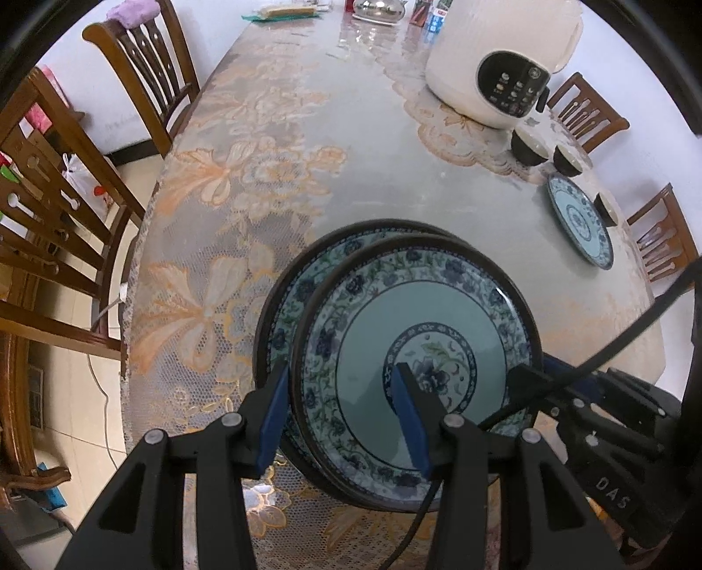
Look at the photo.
Find the distance between the table at column 329, row 175 and the camera. In centimetres, please. Answer in a sentence.
Answer:
Looking through the camera, the table at column 329, row 175 is about 20.0 centimeters away.
Find which of the surface at column 163, row 470 and the surface at column 215, row 171 lies farther from the camera. Answer in a sentence.
Answer:
Between the surface at column 163, row 470 and the surface at column 215, row 171, the object deeper in the scene is the surface at column 215, row 171.
depth check: the surface at column 432, row 184 vs the surface at column 138, row 426, which is farther
Answer in a sentence.
Answer:
Between the surface at column 432, row 184 and the surface at column 138, row 426, the greater distance from the camera belongs to the surface at column 432, row 184.
What's the camera's distance to the surface at column 380, row 302? In centimetres, please. Answer in a sentence.
Answer:
The distance between the lens and the surface at column 380, row 302 is 13.5 centimeters.
